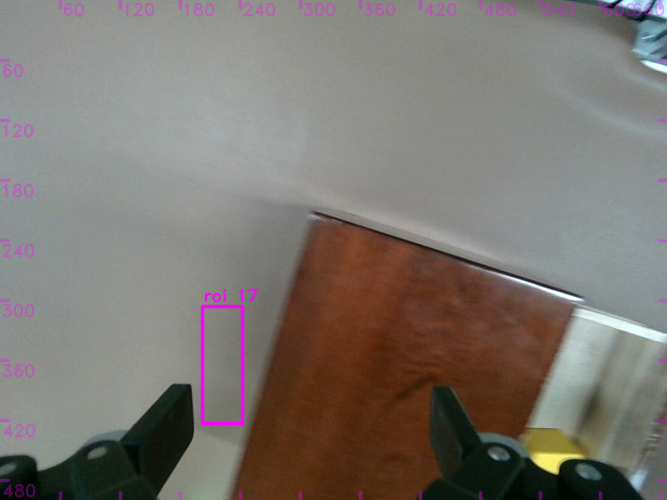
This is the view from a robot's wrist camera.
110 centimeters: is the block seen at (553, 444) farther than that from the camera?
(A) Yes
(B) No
B
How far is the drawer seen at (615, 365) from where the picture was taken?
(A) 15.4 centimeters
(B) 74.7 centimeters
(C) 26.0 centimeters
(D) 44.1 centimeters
D
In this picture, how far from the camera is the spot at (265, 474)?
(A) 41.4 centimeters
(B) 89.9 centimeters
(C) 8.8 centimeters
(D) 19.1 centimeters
A
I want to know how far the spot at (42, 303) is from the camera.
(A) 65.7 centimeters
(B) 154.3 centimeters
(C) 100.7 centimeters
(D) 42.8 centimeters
A
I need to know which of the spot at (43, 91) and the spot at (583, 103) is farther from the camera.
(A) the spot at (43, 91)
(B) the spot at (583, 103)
A
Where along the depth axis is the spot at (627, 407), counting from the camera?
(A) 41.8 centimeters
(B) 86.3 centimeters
A
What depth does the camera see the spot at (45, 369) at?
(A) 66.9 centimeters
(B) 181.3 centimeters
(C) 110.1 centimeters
A
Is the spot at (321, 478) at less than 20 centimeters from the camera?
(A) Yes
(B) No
B
